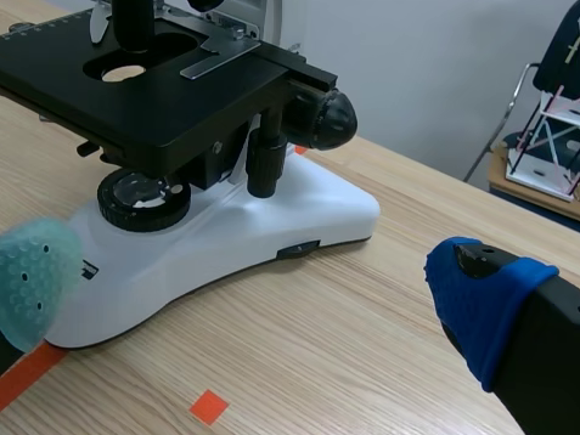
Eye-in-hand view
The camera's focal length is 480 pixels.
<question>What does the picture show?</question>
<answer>A white and black microscope stands on a light wooden table with pieces of orange-red tape, with a gripper's teal and blue covered fingertips at the edges and a chair in the background.</answer>
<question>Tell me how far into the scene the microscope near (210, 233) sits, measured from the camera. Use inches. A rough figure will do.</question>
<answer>14 in</answer>
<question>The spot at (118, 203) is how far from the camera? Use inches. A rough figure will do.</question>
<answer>13 in</answer>
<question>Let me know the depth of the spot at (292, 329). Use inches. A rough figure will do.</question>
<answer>15 in</answer>
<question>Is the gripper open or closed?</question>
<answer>Open</answer>
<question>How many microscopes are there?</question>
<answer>Just one</answer>
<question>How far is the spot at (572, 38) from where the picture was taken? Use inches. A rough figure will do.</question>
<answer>42 in</answer>
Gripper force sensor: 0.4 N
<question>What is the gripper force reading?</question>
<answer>The gripper force sensor reads 0.4 N.</answer>
